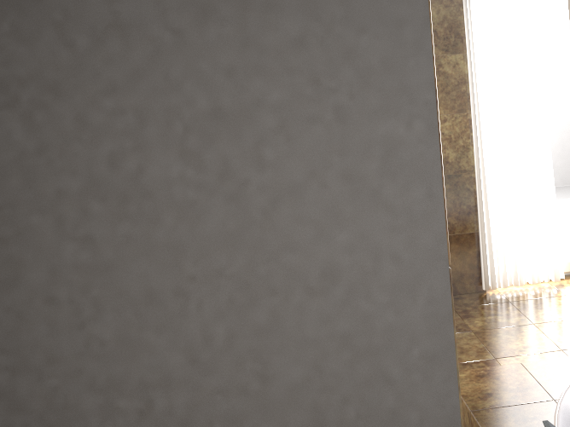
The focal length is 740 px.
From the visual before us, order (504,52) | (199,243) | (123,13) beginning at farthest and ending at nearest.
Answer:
(504,52) → (199,243) → (123,13)

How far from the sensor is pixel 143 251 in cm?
53

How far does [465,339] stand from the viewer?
4038 millimetres

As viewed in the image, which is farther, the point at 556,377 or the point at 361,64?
the point at 556,377

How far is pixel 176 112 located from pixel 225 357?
0.55ft

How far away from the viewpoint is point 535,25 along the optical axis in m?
4.29

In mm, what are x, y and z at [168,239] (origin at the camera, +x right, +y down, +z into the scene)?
(-79, 16, 527)

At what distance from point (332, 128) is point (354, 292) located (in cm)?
11

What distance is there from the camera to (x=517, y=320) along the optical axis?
13.8ft

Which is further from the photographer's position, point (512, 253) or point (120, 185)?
point (512, 253)

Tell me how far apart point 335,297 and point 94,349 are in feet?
0.54

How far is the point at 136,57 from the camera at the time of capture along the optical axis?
498mm

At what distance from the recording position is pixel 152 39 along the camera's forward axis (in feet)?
1.63

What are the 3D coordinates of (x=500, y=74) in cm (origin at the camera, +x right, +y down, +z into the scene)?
(130, -81, 435)

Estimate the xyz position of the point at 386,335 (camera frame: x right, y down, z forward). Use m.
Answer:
(0.07, 0.08, 0.55)

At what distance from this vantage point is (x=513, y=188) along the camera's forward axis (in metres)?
4.49

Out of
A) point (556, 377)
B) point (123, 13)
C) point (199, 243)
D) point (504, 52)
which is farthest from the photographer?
point (504, 52)

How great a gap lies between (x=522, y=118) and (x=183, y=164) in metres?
4.21

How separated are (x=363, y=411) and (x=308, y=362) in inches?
2.0

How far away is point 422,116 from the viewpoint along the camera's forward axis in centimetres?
52

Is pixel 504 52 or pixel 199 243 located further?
pixel 504 52

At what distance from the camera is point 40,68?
495mm

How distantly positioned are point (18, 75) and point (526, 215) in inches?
171
